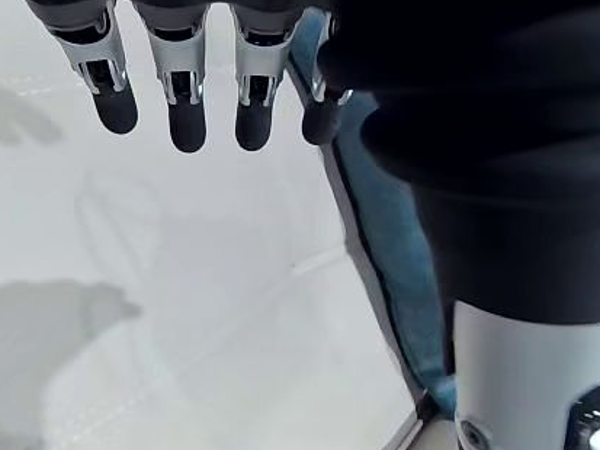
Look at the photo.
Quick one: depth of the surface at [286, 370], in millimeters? ~437 mm
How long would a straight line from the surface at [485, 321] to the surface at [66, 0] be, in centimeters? ~10.2 cm
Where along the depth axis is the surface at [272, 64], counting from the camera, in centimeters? ~14.6 cm
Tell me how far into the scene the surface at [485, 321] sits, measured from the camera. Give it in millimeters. ~72 mm
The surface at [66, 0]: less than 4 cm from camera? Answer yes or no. No
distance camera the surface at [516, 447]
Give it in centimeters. ~8.3 cm
